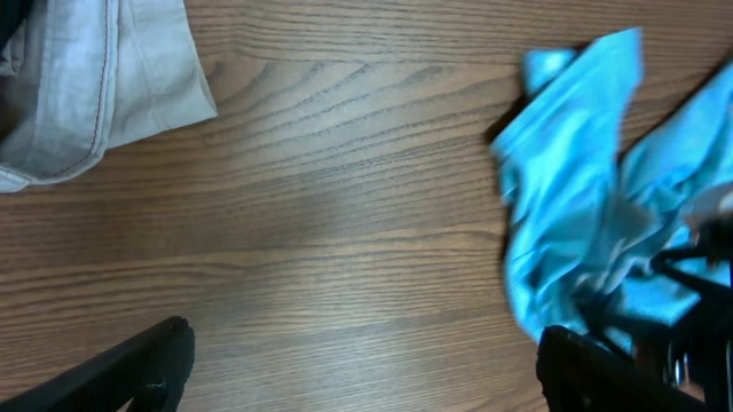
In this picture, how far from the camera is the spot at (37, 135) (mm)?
190 millimeters
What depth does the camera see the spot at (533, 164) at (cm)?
29.1 centimeters
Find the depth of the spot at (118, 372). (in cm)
6.8 centimeters
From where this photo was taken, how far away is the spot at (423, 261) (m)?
0.291 meters
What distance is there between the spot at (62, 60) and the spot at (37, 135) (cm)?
4.1 centimeters
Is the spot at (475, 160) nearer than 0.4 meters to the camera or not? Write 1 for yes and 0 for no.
1
